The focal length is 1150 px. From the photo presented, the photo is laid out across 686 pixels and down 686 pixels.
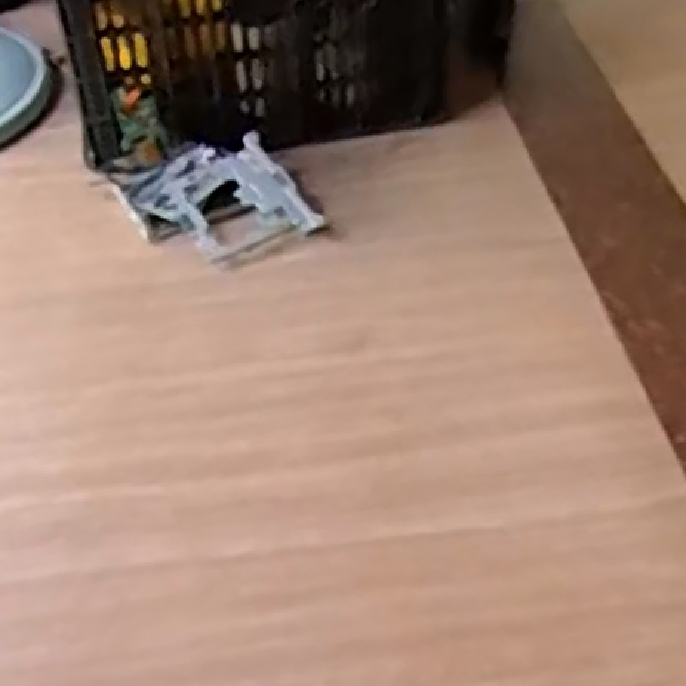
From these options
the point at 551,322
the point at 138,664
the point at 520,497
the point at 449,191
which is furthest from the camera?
the point at 449,191

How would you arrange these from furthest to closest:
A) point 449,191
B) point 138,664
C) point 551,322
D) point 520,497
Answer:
point 449,191, point 551,322, point 520,497, point 138,664

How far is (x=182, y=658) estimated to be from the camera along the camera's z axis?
3.113ft

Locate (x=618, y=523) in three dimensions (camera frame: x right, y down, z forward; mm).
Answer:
(247, 162, 1051)

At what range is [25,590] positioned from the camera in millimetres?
996

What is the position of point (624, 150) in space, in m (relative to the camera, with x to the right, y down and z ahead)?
(0.354, -0.243, 1.465)

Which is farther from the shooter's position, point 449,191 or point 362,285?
point 449,191

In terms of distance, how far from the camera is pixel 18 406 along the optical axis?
1.159 m

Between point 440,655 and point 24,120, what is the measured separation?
0.982m

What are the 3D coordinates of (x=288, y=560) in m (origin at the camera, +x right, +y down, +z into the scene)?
(-0.049, 0.193, 1.025)

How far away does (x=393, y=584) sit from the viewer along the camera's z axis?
1012 mm

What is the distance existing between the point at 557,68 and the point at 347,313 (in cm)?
62.1

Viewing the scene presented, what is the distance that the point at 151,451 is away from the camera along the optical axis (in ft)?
3.652

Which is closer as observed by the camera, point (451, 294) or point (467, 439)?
point (467, 439)

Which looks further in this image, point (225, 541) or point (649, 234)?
point (649, 234)

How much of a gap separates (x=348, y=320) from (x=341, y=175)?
0.986 ft

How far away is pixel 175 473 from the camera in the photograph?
3.583 feet

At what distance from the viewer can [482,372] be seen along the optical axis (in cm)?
118.4

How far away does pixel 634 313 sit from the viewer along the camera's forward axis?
1.239 metres

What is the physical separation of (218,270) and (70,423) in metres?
0.281

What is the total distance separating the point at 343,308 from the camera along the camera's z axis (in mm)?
1251

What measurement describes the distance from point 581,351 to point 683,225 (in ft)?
0.802

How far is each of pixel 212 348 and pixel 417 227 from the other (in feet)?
0.993
